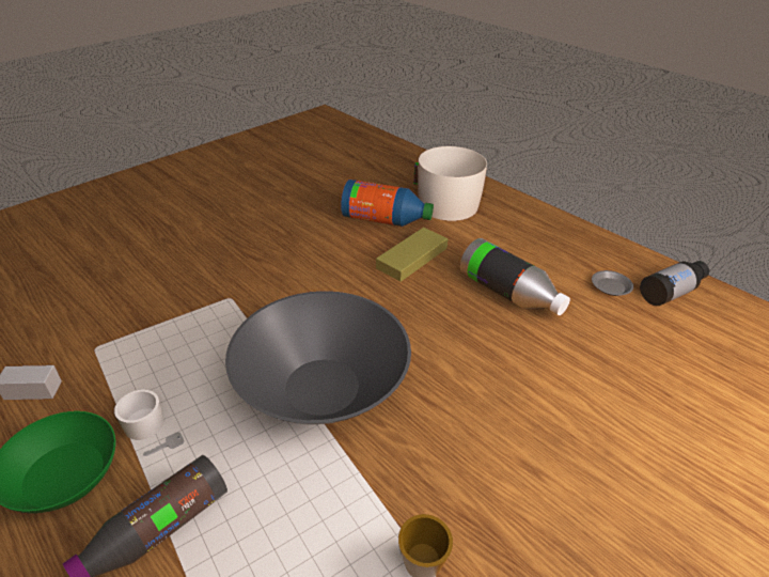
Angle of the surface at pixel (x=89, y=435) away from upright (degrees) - 39°
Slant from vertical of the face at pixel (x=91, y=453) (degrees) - 89°
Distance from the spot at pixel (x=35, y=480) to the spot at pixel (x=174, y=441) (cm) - 14.8 centimetres
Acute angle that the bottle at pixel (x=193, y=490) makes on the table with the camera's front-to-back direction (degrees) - 43°
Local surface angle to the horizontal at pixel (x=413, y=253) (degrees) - 1°
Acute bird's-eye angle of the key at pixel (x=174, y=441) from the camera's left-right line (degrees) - 34°
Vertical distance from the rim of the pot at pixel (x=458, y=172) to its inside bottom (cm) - 8.7 centimetres
